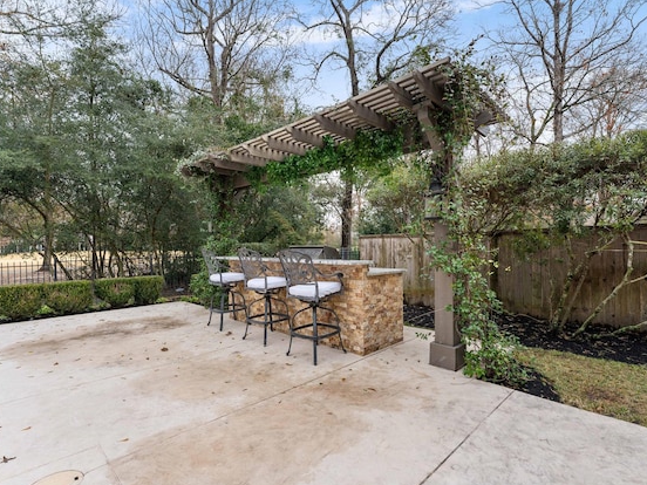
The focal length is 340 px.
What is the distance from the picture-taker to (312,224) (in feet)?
33.8

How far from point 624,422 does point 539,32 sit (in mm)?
8939

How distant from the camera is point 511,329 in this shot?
4.38 metres

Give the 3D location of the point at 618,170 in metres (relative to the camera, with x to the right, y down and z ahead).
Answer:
(2.89, -0.71, 3.22)

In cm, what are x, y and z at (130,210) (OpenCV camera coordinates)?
(-384, -64, 706)

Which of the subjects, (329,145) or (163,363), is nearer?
(163,363)

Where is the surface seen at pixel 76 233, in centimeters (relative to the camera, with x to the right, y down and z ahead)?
(-456, -16, 659)

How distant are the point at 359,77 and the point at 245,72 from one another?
319 cm

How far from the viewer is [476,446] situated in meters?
1.87

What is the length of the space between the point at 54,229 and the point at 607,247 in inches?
338

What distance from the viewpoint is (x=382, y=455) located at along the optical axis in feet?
5.96

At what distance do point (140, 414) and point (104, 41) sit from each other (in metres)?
6.86

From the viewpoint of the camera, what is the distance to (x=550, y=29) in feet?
25.4

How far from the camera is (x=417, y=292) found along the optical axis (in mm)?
6191

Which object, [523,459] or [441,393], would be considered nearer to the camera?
[523,459]

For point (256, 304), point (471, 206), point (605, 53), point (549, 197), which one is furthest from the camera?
point (605, 53)

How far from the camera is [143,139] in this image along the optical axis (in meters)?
6.50

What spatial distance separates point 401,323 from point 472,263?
140 centimetres

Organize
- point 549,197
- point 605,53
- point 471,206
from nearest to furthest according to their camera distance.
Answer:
point 471,206
point 549,197
point 605,53

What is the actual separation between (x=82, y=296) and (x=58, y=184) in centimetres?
206

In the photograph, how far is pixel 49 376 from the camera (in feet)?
10.1

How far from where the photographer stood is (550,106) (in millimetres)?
7988

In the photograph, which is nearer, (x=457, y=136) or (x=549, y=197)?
(x=457, y=136)
